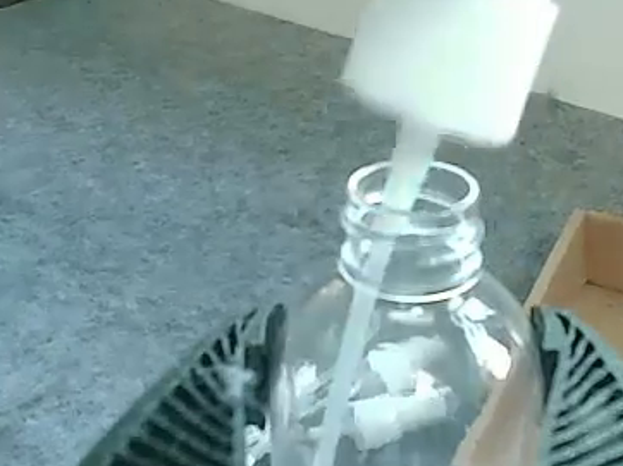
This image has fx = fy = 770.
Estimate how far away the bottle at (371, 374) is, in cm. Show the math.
Real span: about 3.7 cm
Edge pixels: (276, 374), (539, 374)
Apparent span = 539 - 276 = 263 px
Distance from the camera = focal length * real span / apparent span = 770 * 3.7 / 263 = 10.8 cm
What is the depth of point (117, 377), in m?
0.32
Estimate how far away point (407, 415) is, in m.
0.10
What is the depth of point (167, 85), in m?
0.54
